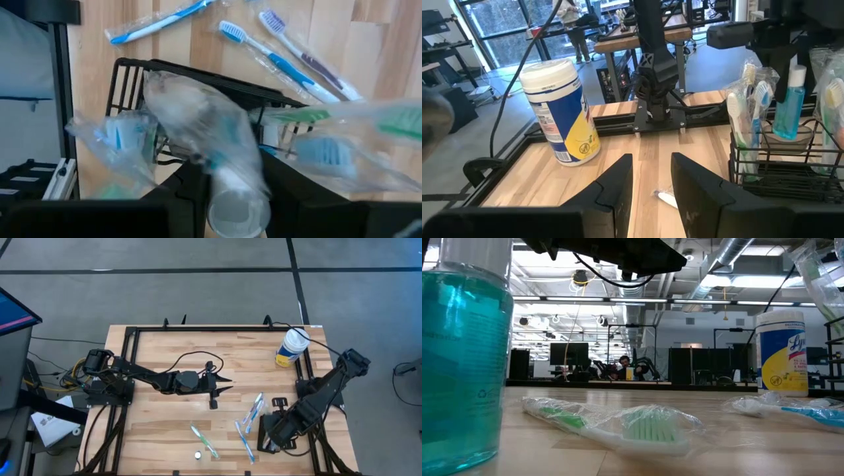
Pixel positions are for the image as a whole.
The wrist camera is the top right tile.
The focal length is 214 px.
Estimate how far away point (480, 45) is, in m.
4.799
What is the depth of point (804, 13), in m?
0.201
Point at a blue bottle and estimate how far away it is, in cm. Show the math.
Position in the image: (788, 105)
Endpoints: (783, 137), (797, 64)
Apparent size = √((797 - 783)² + (137 - 64)²) = 74 px
True size ≈ 9.2 cm
Distance from the camera = focal length × true size / apparent size = 214 × 9.2 / 74 = 26.6 cm
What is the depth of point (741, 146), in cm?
27.9
